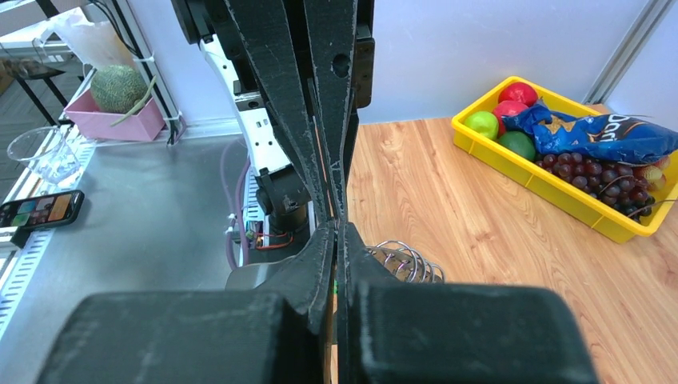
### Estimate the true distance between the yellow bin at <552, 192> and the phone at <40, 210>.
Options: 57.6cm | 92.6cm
92.6cm

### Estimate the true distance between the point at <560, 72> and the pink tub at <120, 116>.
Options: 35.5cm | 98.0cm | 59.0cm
98.0cm

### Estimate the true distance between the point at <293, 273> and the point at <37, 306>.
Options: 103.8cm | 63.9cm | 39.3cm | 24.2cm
63.9cm

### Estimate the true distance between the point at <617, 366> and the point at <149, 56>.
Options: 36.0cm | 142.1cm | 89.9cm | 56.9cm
89.9cm

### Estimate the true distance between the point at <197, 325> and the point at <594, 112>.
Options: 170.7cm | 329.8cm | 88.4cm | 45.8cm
88.4cm

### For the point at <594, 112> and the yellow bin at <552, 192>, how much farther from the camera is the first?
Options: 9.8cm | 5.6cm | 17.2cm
9.8cm

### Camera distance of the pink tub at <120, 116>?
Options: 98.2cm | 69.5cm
69.5cm

